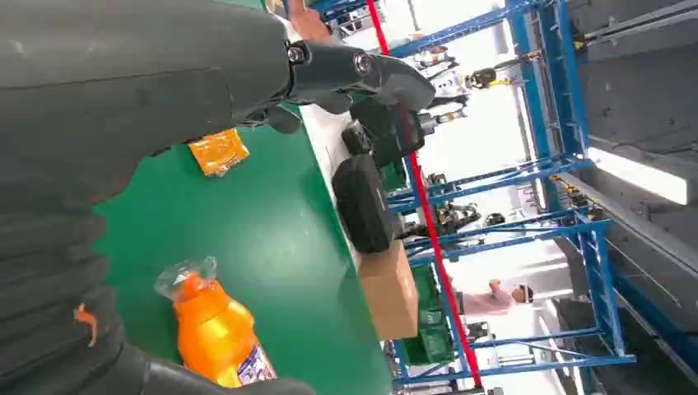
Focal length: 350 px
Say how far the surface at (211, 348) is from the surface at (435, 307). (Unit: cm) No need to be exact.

275 cm

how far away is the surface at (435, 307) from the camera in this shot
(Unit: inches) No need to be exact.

113 in

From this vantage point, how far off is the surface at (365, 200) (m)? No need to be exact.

0.97 m

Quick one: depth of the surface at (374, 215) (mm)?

987 mm

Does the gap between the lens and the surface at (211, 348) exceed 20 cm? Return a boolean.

true

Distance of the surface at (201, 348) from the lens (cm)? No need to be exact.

34 cm

